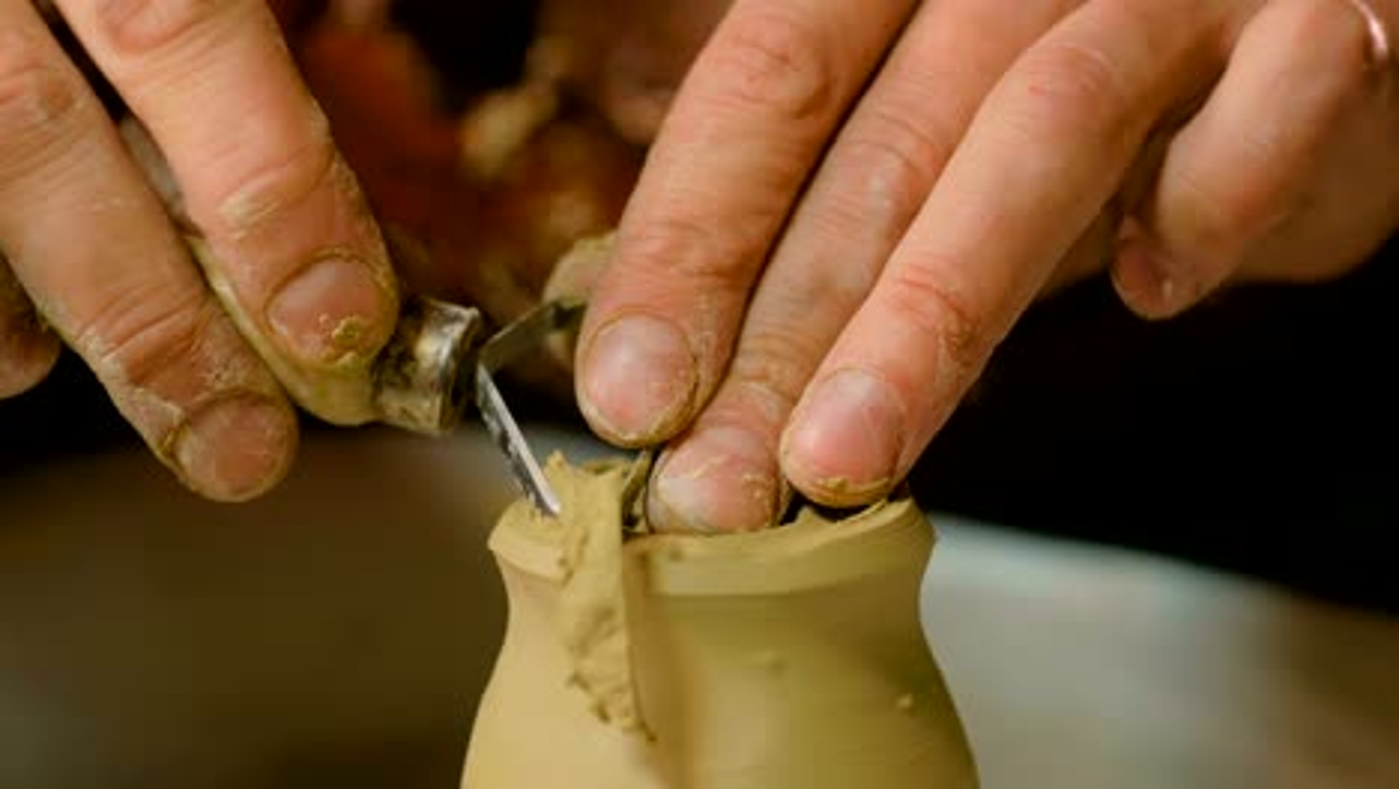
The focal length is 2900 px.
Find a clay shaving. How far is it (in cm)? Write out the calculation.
Position in the image: (596, 590)
Endpoints: (581, 470), (617, 727)
Size in the image = √((617 - 581)² + (727 - 470)²) = 260 px
True size ≈ 3.1 cm
Depth = focal length × true size / size in the image = 2900 × 3.1 / 260 = 34.6 cm
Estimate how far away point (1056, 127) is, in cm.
37.5
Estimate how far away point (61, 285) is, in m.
0.372
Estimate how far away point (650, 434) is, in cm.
36.2
